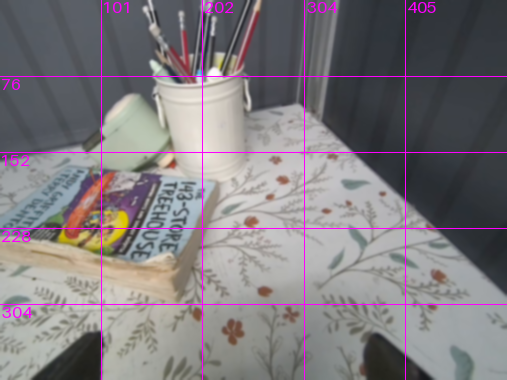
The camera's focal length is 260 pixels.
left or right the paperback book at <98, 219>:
left
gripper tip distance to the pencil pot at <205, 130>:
23 centimetres
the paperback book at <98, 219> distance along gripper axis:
15 centimetres
